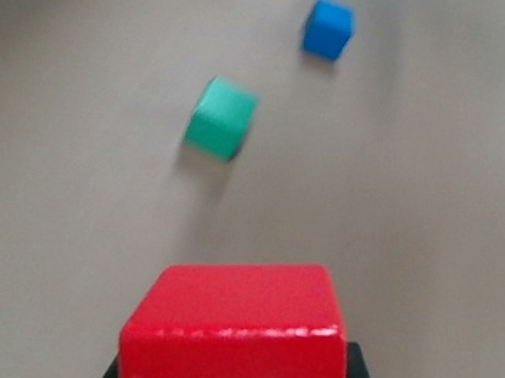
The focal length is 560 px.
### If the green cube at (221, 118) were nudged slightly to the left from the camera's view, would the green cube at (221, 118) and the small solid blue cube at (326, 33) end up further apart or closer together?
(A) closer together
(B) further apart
B

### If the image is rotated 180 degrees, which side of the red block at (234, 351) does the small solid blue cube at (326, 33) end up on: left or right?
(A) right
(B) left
B

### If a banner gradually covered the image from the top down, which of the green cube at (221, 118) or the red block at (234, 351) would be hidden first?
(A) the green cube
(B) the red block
A

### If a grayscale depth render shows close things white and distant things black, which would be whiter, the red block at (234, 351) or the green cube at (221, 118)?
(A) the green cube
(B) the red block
B

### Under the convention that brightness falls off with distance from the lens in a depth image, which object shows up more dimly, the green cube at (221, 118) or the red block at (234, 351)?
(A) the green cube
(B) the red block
A

